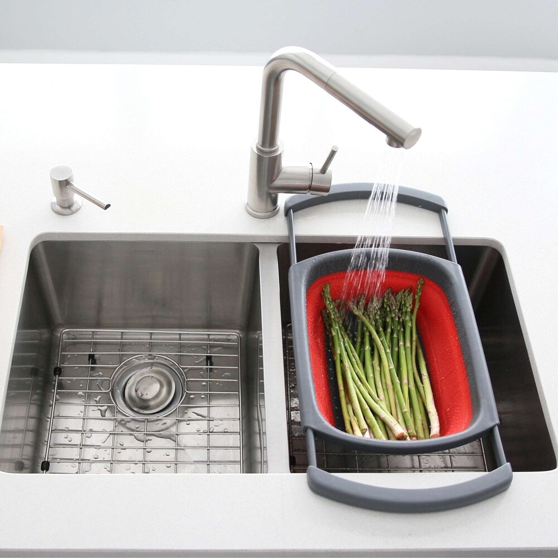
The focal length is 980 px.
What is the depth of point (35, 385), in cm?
137.0
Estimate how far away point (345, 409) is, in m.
1.295
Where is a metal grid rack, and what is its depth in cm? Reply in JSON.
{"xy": [146, 438], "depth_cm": 137.3}
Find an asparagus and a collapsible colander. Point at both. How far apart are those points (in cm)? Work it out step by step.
Asparagus: at (381, 366), depth ~ 134.1 cm
Collapsible colander: at (439, 351), depth ~ 134.4 cm
Difference in the image plane ~ 8.2 cm
Depth difference = 134.4 - 134.1 = 0.3 cm
Total distance = sqrt(difference in the image plane**2 + depth difference**2) = sqrt(8.2**2 + 0.3**2) = 8.2 cm
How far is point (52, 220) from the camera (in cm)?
136.7
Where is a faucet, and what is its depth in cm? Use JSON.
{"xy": [269, 130], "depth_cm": 126.7}
